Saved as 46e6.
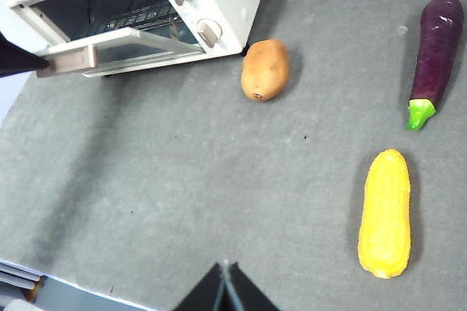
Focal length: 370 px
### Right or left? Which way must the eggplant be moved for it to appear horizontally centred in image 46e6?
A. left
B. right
A.

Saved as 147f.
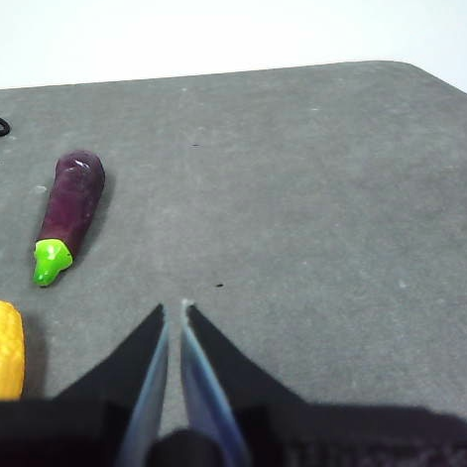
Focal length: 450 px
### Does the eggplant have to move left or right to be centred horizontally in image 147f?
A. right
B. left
A.

